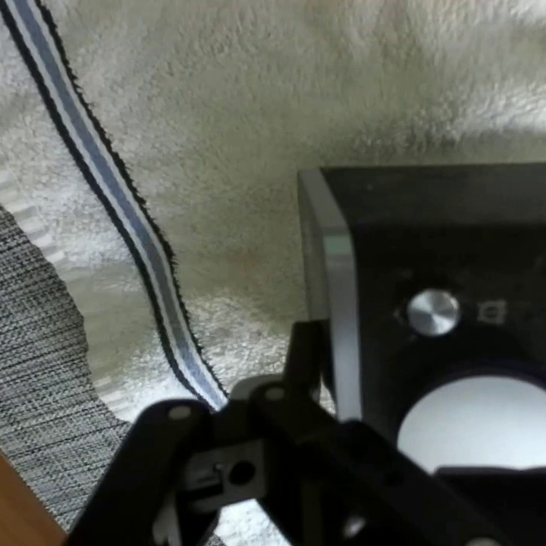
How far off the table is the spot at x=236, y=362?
0.0 cm
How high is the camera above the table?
19.3 cm
